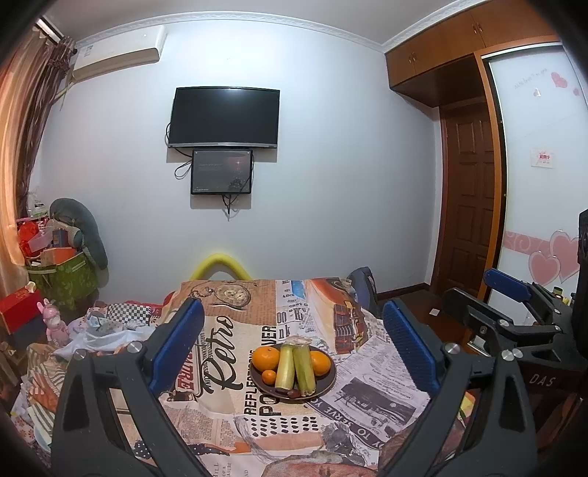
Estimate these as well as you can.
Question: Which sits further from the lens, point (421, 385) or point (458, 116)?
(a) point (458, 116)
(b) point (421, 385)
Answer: a

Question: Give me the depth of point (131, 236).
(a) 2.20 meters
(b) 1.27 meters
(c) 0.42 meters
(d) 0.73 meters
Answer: b

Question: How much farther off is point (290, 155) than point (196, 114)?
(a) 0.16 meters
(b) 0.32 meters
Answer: b

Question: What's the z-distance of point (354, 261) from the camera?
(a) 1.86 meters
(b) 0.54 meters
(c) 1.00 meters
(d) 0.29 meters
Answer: a

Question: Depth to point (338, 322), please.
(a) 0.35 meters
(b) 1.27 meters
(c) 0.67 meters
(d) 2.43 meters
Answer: c

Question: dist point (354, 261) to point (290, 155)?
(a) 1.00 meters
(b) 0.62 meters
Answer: a

